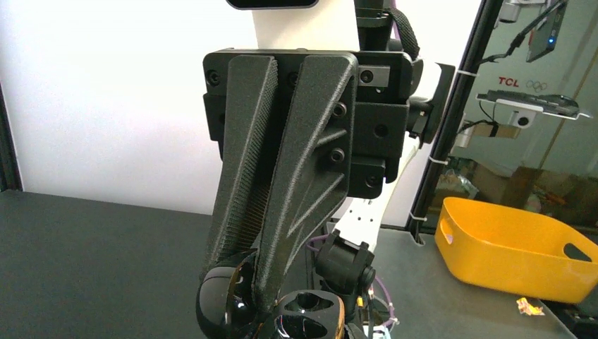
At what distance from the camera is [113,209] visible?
27.77 inches

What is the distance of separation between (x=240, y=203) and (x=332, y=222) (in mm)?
724

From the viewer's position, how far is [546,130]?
2.626 metres

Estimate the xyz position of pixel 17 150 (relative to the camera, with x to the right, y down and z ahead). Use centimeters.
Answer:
(-68.0, -5.1, 72.5)

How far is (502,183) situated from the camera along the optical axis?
2.903 m

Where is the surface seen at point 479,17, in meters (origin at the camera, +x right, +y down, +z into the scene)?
(0.365, -0.318, 0.624)

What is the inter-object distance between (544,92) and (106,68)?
10.002ft

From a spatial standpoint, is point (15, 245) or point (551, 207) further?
point (551, 207)

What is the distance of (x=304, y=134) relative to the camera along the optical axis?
0.105 metres

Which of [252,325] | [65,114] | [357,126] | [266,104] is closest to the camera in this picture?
[252,325]

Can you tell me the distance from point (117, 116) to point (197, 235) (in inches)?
13.07

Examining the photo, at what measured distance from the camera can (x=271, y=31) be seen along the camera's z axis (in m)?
0.133

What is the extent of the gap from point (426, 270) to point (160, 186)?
66.5 centimetres

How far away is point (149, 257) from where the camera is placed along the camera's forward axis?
583 millimetres

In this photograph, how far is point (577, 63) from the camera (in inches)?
94.38

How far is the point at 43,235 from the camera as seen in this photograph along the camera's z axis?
23.13 inches

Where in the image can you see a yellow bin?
[508, 247]

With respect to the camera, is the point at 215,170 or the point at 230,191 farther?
the point at 215,170

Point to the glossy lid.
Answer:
(218, 301)
